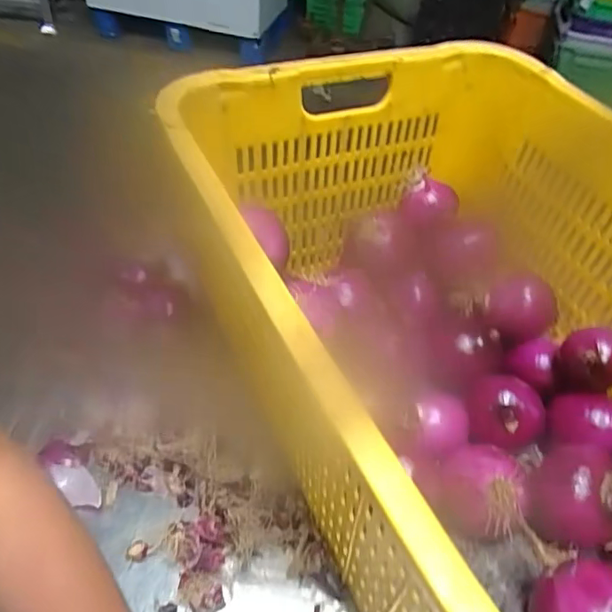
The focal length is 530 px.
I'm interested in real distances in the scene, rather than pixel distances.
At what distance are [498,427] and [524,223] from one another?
0.831 feet

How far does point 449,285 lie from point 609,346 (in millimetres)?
187

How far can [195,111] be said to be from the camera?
52.2 cm

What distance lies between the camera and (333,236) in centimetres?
69.7

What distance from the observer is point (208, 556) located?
465mm

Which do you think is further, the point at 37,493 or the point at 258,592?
the point at 258,592

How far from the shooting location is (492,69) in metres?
0.598

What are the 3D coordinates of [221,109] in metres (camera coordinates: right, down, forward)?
(-0.082, -0.191, 0.524)

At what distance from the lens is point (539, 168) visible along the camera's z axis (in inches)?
23.78

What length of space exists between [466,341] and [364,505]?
12.48 inches

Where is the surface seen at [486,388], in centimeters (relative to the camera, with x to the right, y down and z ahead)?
(19.7, 9.0, 56.6)

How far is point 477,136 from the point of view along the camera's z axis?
0.699 meters

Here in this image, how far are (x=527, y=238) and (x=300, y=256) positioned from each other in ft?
0.921

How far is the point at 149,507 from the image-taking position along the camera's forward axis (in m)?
0.520

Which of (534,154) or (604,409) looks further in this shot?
(534,154)

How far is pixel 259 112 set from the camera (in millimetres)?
537

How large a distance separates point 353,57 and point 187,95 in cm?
18.0

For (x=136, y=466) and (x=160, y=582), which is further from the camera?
(x=136, y=466)

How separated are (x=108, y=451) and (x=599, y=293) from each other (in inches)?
21.46

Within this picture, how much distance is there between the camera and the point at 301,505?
522 mm

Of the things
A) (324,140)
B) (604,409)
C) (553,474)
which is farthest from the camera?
(324,140)

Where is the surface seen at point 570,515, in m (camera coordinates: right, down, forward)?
(0.241, 0.191, 0.467)

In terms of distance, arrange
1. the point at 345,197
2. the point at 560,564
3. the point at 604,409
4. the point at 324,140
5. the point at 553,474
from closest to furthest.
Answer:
the point at 560,564
the point at 553,474
the point at 604,409
the point at 324,140
the point at 345,197
